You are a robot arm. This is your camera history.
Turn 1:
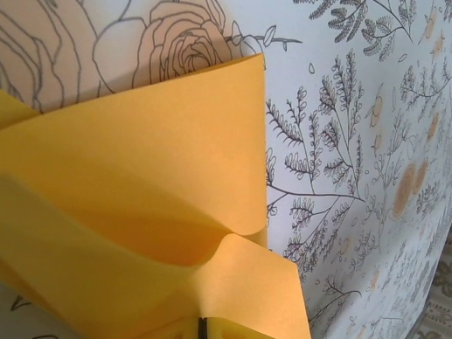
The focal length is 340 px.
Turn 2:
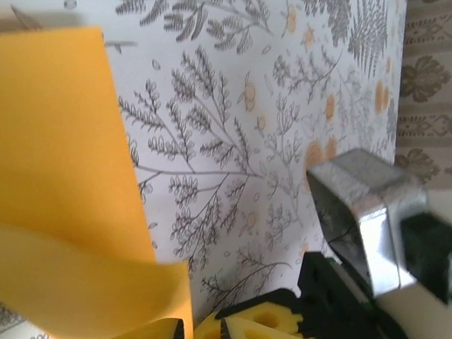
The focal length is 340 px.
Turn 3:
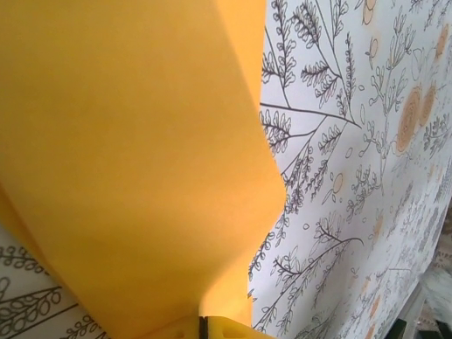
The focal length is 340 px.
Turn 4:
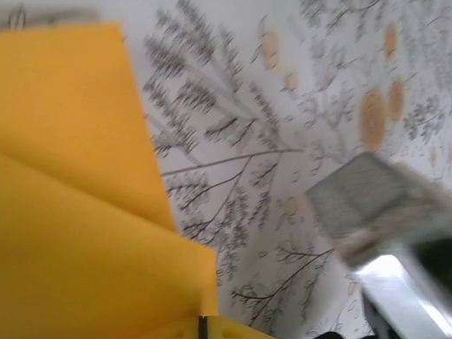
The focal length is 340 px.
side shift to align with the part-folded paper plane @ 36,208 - left by 3.7 cm
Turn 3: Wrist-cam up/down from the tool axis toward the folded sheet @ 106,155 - up
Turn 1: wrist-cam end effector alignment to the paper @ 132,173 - left by 1.4 cm / up by 4.9 cm
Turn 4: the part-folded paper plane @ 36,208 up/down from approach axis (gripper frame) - up by 3.9 cm
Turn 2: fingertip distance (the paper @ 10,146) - 7.1 cm
